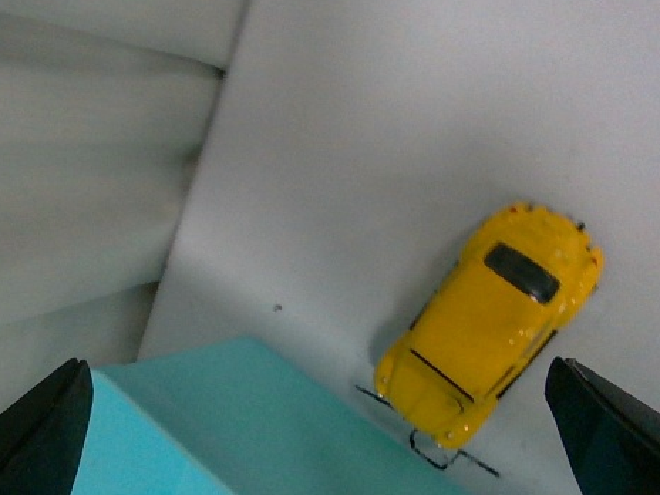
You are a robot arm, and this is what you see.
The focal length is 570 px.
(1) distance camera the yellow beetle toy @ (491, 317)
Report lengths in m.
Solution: 0.202m.
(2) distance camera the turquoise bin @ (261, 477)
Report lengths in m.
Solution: 0.198m.
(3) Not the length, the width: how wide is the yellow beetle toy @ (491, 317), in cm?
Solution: 4.1cm.
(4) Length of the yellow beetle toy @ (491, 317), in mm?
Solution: 102mm.
